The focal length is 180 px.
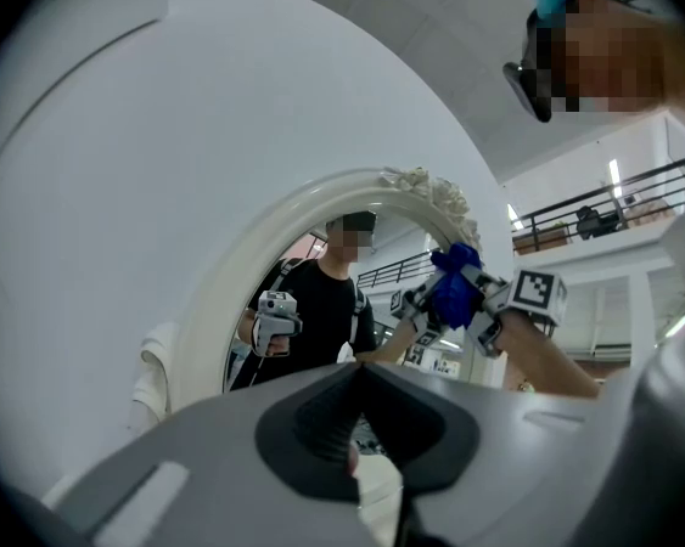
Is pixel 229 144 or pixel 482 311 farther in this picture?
pixel 482 311

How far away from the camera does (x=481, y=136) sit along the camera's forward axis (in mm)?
2816

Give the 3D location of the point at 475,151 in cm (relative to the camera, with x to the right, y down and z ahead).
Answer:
(58.0, -54.6, 60.3)

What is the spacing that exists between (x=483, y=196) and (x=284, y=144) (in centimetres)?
66.2

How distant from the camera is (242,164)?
7.77 inches

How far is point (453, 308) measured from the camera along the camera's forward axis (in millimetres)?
321

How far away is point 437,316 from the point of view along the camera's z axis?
36.3cm

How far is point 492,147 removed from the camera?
273.1 centimetres

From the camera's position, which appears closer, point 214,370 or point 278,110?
point 214,370

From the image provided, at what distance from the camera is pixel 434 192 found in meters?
0.298

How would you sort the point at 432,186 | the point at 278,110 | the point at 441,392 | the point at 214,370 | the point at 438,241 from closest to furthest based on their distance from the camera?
the point at 441,392 → the point at 214,370 → the point at 278,110 → the point at 432,186 → the point at 438,241

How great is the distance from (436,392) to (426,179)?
0.329m

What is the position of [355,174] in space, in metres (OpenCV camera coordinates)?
(0.018, -0.145, 0.246)

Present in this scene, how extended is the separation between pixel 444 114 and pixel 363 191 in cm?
71.8

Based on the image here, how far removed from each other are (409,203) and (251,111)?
302mm

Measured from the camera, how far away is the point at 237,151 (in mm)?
197

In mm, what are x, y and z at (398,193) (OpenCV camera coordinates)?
(91, -132, 278)

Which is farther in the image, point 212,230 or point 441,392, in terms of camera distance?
point 212,230

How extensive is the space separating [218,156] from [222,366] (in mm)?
253

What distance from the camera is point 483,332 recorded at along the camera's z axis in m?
0.241

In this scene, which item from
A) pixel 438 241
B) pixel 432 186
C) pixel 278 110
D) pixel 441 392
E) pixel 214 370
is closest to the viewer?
pixel 441 392

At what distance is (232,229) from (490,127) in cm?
482.8

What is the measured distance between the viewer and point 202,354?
0.157 metres
